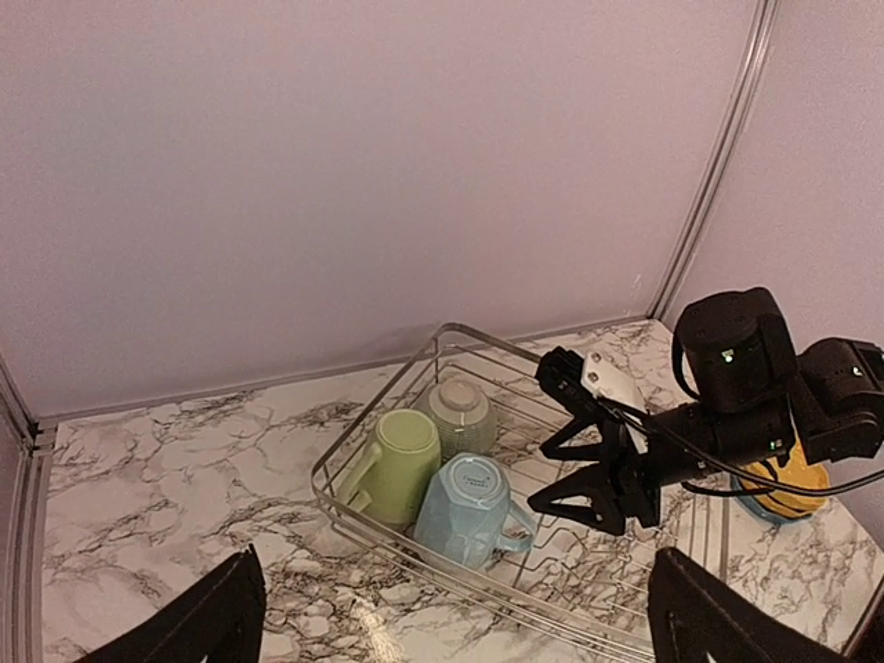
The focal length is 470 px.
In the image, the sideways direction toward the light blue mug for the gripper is right.
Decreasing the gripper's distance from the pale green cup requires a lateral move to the left.
